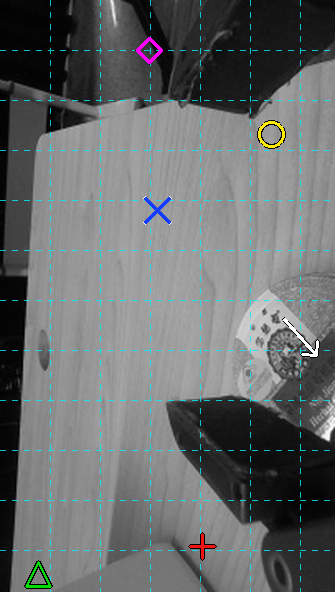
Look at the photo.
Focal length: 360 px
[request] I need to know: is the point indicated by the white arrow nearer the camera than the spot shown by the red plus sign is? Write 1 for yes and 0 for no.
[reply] 1
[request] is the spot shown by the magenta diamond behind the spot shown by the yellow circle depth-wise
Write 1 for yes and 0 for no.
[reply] 1
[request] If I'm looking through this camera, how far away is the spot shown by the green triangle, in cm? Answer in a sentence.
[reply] The depth is 47.1 centimeters.
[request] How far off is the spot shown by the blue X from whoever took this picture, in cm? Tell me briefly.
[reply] Looks like 23.0 centimeters.
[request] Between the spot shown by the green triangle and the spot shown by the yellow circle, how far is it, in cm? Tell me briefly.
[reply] Just about 57.8 centimeters.
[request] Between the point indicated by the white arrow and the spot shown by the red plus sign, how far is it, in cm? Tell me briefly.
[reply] roughly 15.2 centimeters
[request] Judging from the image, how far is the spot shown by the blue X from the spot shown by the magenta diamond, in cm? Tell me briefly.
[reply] roughly 139.4 centimeters
